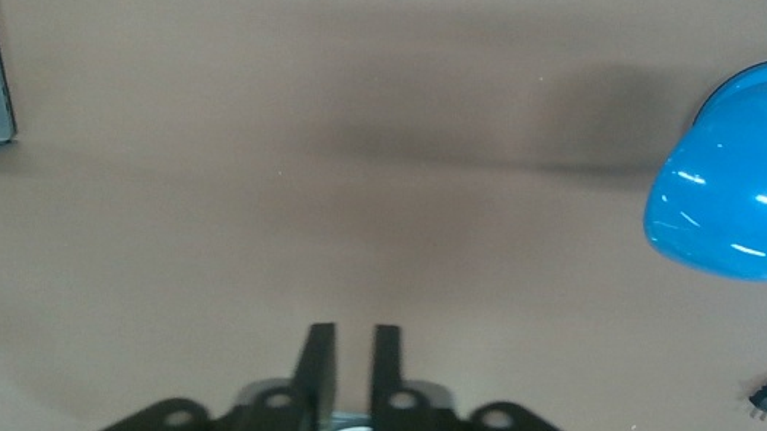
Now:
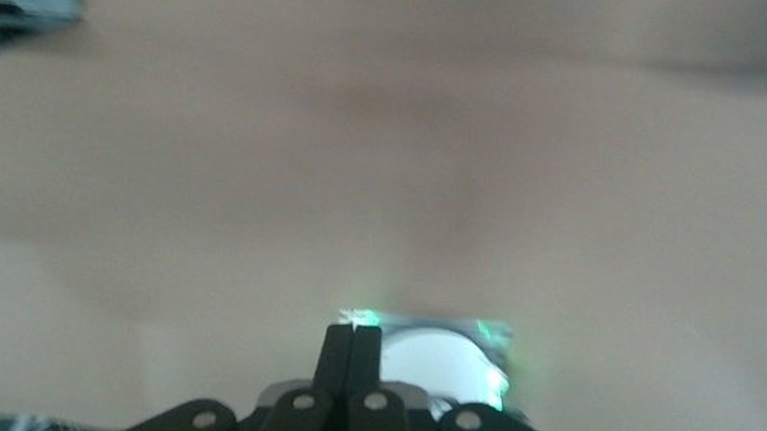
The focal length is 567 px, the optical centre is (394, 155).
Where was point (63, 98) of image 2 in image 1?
[1, 208]
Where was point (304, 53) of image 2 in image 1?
[211, 164]
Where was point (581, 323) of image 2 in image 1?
hidden
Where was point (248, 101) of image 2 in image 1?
[166, 208]
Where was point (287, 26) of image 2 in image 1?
[194, 142]
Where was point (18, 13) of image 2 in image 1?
out of view
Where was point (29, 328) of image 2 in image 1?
out of view
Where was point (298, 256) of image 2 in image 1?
[226, 351]
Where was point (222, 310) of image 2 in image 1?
hidden
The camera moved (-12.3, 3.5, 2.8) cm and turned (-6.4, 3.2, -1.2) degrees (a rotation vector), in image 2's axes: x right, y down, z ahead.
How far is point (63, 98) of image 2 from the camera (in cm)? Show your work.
Same point in image 1: (1, 208)
Lens distortion: small
Corrected for the turn = (1, 208) rotated by (6.4, -3.2, 1.2) degrees = (-47, 136)
Shift in x = -47 - 63 = -110 px
Pixels from centre = -47 - 394 = -441 px
Depth = (focal length * move right - pixels from centre * move ahead) / shift = (567 * (-12.3) - (-441) * 2.8) / (-110) = (-6974.1 - (-1234.8)) / (-110) = -5739.3 / (-110) = 52.2 cm
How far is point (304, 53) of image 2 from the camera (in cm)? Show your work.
Same point in image 1: (211, 164)
Lens distortion: small
Corrected for the turn = (211, 164) rotated by (6.4, -3.2, 1.2) degrees = (175, 96)
Shift in x = 175 - 304 = -129 px
Pixels from centre = 175 - 394 = -219 px
Depth = (focal length * move right - pixels from centre * move ahead) / shift = (567 * (-12.3) - (-219) * 2.8) / (-129) = (-6974.1 - (-613.2)) / (-129) = -6360.9 / (-129) = 49.3 cm
